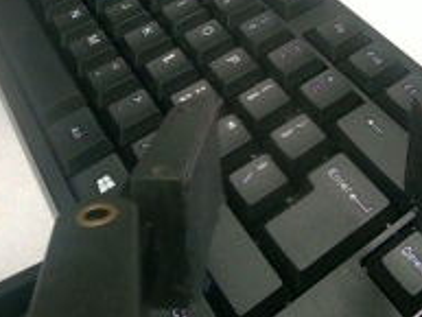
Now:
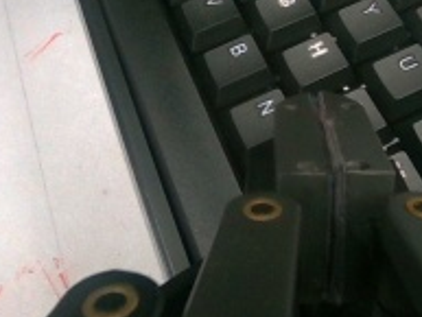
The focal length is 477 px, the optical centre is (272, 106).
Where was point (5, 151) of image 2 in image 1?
out of view
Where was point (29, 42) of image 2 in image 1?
out of view
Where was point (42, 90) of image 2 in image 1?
out of view
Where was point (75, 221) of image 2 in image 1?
out of view
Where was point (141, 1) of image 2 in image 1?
out of view
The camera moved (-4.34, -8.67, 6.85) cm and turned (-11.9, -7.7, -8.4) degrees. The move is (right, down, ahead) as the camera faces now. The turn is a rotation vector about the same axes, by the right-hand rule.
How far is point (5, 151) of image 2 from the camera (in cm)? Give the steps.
Match in image 1: out of view, so can't triangulate
Depth by eye ≈ 14.1 cm
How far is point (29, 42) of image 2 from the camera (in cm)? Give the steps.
Match in image 1: out of view, so can't triangulate
Depth by eye ≈ 15.8 cm
